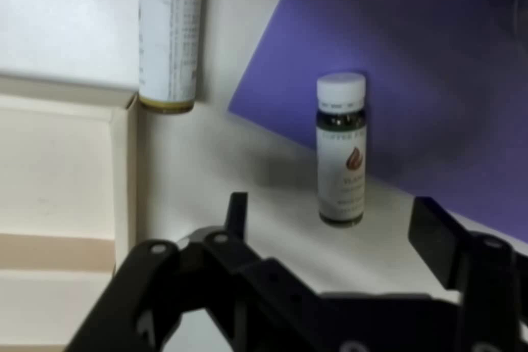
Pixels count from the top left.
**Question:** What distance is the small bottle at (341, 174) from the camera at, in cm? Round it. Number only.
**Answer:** 19

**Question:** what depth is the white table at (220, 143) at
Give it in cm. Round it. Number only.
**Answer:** 19

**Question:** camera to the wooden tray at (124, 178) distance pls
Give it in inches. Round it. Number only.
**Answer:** 7

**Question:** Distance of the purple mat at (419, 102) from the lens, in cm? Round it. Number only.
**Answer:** 19

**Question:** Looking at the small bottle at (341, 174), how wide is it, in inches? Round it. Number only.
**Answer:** 1

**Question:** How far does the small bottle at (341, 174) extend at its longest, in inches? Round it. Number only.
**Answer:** 3

